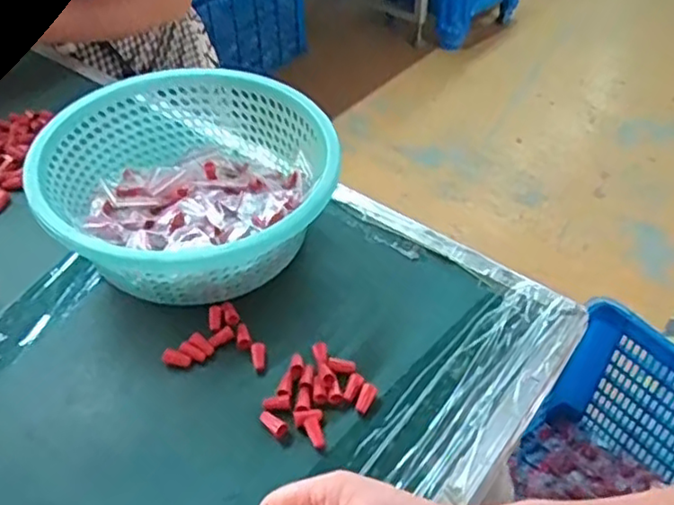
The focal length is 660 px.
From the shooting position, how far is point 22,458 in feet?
1.679

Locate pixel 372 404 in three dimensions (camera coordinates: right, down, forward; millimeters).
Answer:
(29, 123, 532)

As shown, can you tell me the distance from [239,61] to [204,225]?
1.732m

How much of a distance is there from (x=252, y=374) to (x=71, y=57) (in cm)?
62.6

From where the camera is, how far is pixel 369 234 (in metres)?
0.667

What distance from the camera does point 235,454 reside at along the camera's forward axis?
1.666 ft

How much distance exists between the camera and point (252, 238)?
1.813 ft

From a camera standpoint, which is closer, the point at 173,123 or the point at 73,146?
the point at 73,146

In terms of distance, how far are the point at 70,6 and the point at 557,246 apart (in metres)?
1.210

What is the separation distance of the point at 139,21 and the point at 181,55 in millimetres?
102

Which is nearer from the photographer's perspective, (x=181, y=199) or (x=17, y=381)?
(x=17, y=381)

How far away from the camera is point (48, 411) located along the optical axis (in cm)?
54.4

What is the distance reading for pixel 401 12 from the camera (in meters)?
2.423

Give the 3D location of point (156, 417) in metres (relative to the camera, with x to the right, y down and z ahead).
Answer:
(-0.147, 0.134, 0.537)

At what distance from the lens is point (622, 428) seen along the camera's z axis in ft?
4.094

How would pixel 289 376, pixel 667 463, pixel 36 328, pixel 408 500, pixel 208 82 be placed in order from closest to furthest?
1. pixel 408 500
2. pixel 289 376
3. pixel 36 328
4. pixel 208 82
5. pixel 667 463

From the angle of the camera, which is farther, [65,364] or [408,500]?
[65,364]

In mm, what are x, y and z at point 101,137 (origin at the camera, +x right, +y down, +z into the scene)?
(-239, -118, 671)

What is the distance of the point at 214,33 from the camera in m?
2.098

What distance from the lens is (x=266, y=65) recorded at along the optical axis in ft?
7.360

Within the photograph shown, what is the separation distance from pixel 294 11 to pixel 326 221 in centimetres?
183.3

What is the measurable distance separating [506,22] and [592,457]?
5.951 ft

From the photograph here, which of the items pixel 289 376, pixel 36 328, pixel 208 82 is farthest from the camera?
pixel 208 82
